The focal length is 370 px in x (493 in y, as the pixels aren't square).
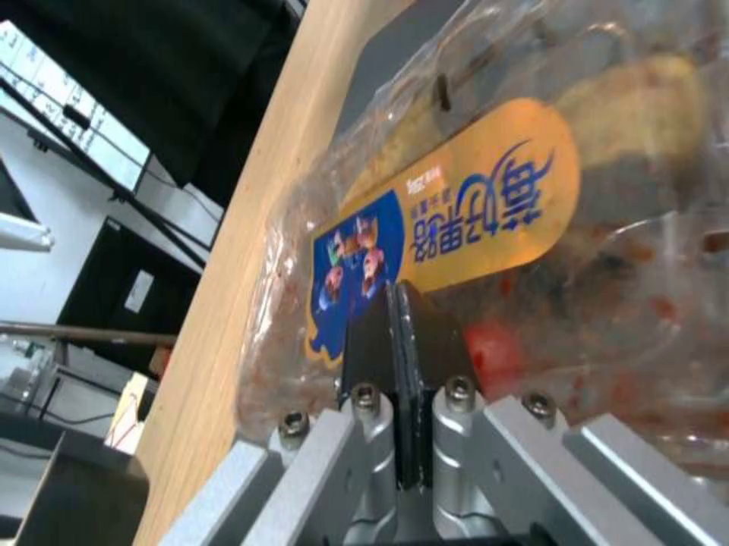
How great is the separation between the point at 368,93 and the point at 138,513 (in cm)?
31.9

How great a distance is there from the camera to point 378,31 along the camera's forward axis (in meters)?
0.27

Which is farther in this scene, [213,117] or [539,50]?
[213,117]

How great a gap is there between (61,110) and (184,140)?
1.31 metres

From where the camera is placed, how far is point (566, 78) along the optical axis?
14.4 cm

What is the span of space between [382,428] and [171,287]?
234.3 centimetres

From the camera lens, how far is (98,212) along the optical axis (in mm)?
1937

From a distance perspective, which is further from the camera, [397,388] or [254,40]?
[254,40]

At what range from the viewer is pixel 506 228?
143 mm

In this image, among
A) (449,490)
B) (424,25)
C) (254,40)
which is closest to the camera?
(449,490)

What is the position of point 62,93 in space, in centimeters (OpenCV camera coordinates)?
(-138.4, -63.0, 166.4)

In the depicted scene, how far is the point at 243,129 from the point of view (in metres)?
0.90

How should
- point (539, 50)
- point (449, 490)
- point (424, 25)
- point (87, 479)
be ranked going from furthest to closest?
point (87, 479) > point (424, 25) > point (539, 50) > point (449, 490)

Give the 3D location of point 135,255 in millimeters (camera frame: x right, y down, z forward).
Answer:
(-1279, -87, 2038)

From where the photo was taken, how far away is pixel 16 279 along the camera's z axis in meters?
1.78

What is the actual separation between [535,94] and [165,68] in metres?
0.87

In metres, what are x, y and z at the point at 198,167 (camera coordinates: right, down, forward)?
(-0.409, -0.203, 0.903)

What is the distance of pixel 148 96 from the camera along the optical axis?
81.3 centimetres

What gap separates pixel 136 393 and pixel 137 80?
0.52m

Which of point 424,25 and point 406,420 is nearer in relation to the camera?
point 406,420

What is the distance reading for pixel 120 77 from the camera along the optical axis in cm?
78.6

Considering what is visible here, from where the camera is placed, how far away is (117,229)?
1955 mm

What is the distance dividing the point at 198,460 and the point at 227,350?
62 mm
